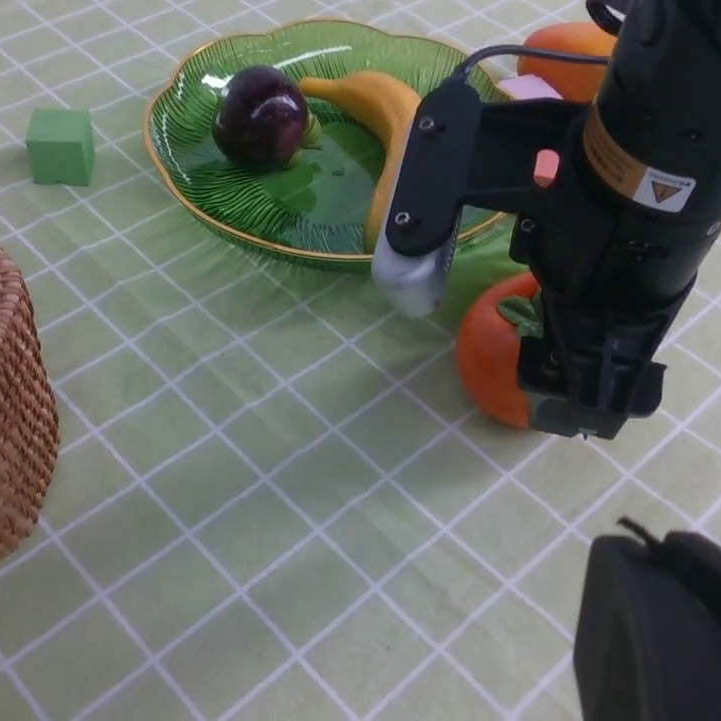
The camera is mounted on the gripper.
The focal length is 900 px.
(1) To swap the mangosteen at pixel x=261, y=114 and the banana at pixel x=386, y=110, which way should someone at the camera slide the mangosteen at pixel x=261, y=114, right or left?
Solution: right
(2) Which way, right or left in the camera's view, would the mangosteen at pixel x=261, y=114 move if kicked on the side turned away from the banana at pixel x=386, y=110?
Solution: right
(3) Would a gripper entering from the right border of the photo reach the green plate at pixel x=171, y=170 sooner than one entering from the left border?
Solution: no
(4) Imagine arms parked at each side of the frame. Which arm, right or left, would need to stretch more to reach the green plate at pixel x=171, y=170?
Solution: right
